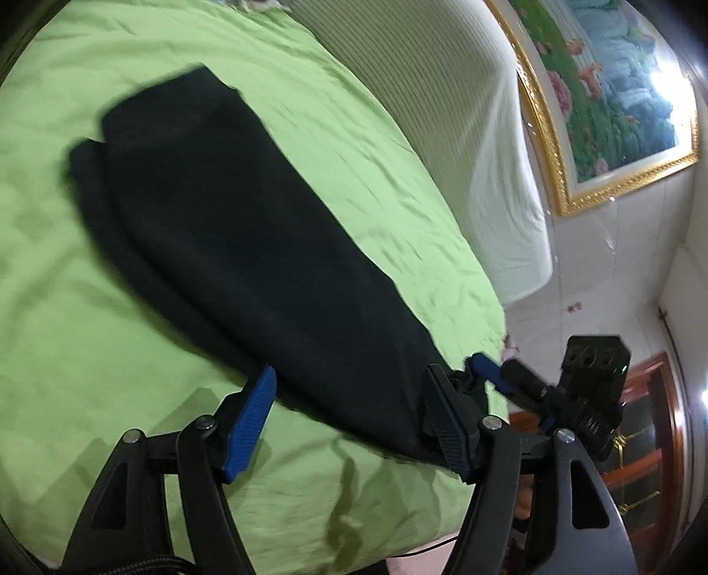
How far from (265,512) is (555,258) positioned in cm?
142.7

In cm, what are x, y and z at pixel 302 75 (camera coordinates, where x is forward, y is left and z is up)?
(29.2, 6.6, 31.3)

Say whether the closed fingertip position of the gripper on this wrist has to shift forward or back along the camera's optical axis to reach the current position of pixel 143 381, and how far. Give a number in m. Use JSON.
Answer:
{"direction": "back", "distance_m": 0.041}

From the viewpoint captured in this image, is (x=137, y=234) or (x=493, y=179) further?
(x=493, y=179)

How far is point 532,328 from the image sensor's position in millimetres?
1482

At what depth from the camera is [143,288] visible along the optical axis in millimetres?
101

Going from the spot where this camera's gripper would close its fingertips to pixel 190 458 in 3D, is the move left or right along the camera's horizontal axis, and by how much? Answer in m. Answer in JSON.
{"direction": "left", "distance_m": 0.044}

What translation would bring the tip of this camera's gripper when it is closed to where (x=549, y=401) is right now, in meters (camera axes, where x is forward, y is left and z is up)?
(0.045, -0.174, -0.058)

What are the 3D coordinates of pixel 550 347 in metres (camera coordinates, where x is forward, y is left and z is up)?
(1.583, -1.482, -0.392)

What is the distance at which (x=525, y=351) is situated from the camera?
163.8cm

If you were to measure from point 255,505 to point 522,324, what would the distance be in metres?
1.779

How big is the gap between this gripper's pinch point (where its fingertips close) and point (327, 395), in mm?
45

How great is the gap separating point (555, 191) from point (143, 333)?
3.891ft

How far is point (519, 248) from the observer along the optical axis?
0.783 metres

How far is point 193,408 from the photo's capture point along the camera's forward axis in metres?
0.106

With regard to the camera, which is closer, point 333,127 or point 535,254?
point 333,127

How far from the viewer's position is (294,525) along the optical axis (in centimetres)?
11.4

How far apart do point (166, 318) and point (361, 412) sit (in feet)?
0.464

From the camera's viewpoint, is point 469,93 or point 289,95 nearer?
point 289,95

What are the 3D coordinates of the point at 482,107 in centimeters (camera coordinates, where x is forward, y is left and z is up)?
(42.8, -28.4, 39.8)

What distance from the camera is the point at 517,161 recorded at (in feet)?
1.809

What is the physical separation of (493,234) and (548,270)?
0.419m

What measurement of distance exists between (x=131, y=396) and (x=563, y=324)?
6.705 ft

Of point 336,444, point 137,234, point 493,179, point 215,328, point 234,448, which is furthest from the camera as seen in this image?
point 493,179

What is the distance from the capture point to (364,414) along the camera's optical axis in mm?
184

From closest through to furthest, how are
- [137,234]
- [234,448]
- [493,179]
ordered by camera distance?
1. [234,448]
2. [137,234]
3. [493,179]

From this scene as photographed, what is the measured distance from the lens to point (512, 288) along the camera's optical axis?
912 mm
